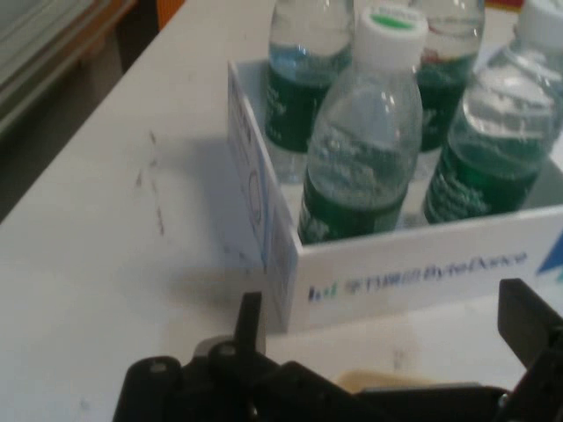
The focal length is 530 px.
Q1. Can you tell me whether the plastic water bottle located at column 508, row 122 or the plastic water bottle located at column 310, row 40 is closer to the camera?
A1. the plastic water bottle located at column 508, row 122

